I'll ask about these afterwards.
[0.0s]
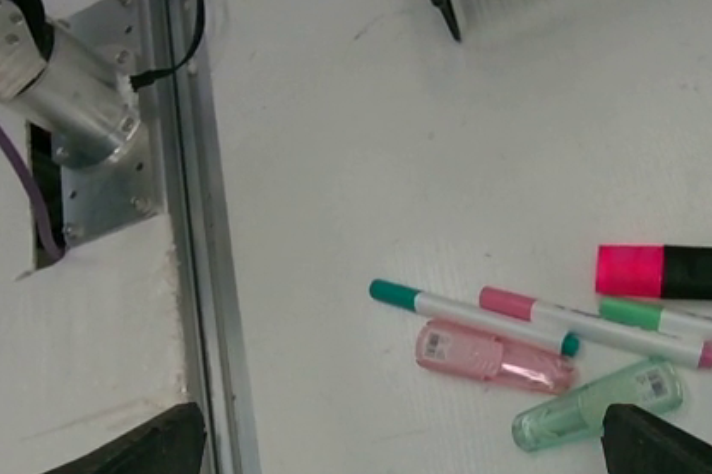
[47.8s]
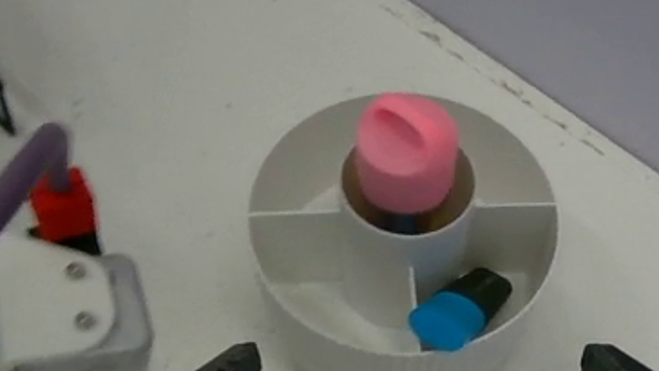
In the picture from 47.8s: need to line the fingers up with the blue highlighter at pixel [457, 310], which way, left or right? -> Right, that's it.
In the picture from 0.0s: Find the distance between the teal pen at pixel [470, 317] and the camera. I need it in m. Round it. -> It's 0.37m away.
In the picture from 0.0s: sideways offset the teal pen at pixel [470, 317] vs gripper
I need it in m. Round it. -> 0.04m right.
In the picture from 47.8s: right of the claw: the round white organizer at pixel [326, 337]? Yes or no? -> No
